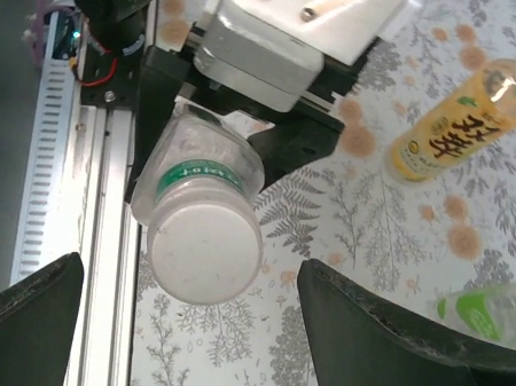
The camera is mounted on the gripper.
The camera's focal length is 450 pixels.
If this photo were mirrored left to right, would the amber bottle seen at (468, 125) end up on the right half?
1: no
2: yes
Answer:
1
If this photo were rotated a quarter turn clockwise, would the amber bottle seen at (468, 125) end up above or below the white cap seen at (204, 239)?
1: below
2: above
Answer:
1
